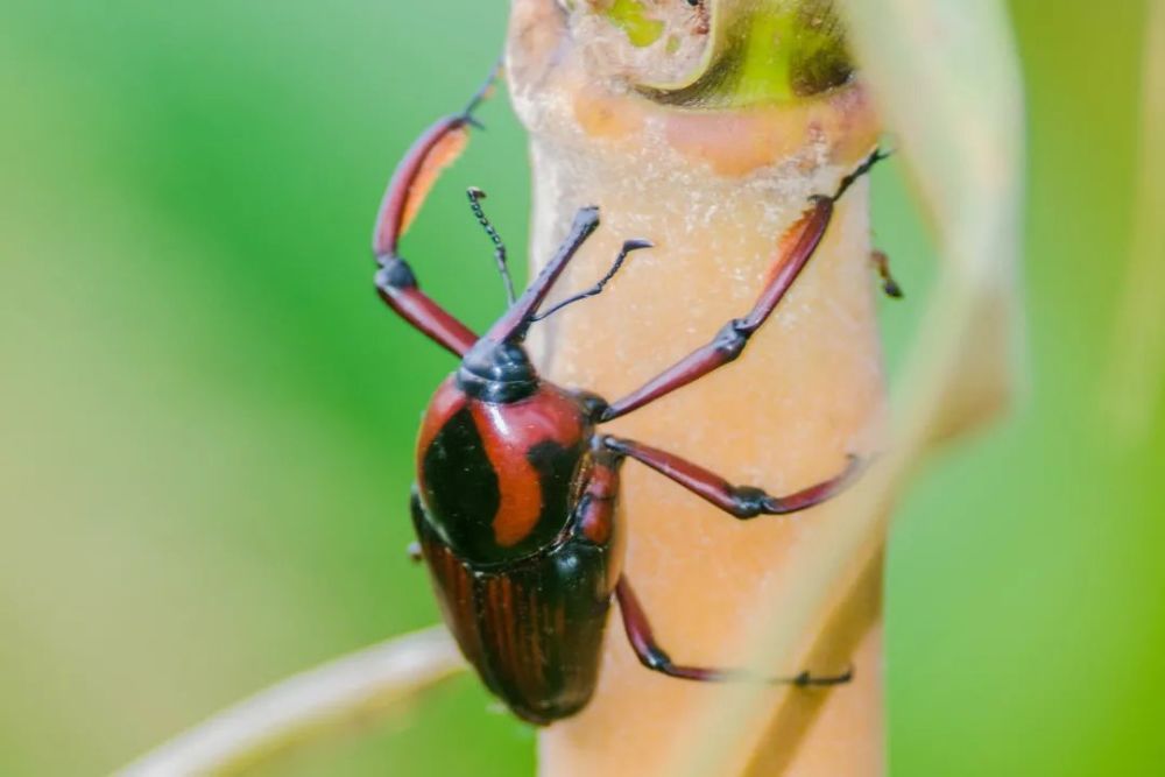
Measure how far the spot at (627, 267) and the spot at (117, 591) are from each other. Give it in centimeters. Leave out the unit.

8.1

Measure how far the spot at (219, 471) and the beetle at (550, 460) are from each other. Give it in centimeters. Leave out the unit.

4.0

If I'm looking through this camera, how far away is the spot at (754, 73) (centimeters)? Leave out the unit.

10.1

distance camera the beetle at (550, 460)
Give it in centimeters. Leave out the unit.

15.7

